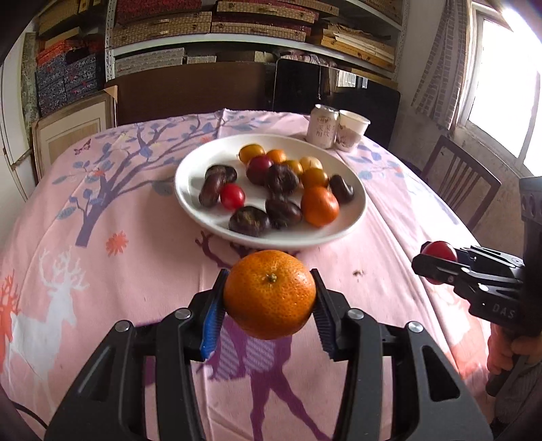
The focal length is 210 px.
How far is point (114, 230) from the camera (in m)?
0.204
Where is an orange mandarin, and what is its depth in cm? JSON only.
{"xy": [269, 293], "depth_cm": 8.5}
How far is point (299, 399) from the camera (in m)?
0.117
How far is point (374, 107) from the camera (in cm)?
112.3
